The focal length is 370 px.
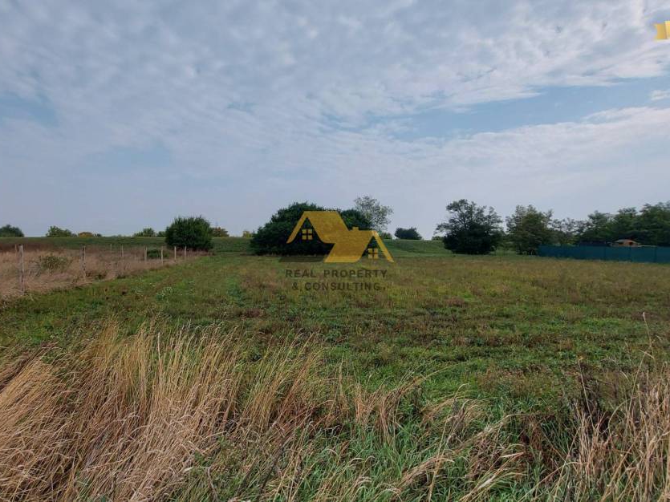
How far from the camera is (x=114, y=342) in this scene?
3.44 metres

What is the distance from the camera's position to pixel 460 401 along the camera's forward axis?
2.90 metres

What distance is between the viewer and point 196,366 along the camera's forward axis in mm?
2946

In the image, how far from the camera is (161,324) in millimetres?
6177

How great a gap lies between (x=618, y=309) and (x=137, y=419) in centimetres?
968

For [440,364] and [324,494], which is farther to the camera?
[440,364]

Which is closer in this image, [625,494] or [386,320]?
[625,494]

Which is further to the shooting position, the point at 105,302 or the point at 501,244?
the point at 501,244

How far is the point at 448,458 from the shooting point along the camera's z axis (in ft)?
6.96

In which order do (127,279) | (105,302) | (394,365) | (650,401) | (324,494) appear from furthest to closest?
(127,279), (105,302), (394,365), (650,401), (324,494)

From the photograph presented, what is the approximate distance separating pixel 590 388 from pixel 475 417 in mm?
903

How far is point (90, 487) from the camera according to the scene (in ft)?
5.97

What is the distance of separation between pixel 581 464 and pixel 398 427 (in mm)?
1040

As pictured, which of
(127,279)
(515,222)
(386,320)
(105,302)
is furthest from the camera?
(515,222)

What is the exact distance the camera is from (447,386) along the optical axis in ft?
11.8

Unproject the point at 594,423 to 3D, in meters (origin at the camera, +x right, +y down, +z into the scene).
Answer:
(1.70, 1.14, 2.43)

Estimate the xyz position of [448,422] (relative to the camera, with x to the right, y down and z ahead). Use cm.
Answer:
(76, 115, 247)

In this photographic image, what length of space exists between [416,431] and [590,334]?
16.2 ft

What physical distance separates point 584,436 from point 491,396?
1134mm

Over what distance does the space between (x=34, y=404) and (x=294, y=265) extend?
2183 centimetres

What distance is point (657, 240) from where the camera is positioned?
4854cm

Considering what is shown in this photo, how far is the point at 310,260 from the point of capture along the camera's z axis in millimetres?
29991

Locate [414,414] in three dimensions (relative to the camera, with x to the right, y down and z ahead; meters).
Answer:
(0.59, 1.21, 2.74)
